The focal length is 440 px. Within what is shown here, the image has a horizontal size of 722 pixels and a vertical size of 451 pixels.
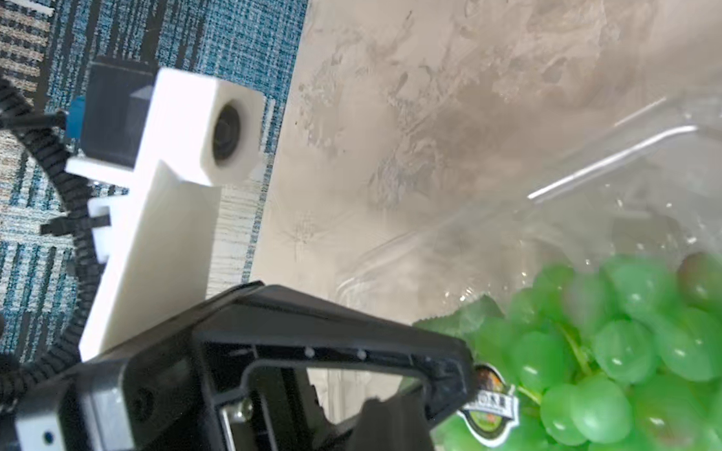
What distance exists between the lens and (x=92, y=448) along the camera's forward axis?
11.3cm

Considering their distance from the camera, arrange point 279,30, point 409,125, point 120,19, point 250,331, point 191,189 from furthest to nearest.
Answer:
1. point 279,30
2. point 120,19
3. point 409,125
4. point 191,189
5. point 250,331

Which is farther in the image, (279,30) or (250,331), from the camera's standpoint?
(279,30)

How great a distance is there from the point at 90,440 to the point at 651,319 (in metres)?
0.157

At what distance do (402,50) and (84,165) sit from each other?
0.269 m

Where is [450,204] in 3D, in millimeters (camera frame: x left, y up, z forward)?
(-60, 14, 282)

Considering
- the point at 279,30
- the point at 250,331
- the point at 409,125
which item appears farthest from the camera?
the point at 279,30

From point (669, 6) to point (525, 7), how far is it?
0.084 m

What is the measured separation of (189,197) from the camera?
6.10 inches

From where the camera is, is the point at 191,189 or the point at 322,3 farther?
the point at 322,3

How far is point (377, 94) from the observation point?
0.371 m

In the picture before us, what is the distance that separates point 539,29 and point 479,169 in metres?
0.083

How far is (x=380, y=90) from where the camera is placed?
369mm

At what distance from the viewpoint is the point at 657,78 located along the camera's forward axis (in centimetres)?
18.1

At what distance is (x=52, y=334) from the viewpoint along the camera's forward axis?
20.53 inches

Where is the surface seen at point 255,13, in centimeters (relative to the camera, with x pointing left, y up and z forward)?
(13.6, 25.9, 55.6)

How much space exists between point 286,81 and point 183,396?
526 millimetres

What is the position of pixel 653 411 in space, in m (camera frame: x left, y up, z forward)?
(-0.091, -0.053, 0.134)

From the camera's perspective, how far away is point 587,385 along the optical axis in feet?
0.475

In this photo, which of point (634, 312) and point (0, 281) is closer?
point (634, 312)

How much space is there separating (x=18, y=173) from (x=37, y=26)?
142 mm

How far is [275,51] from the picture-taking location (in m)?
0.579

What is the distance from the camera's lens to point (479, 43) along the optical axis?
275mm
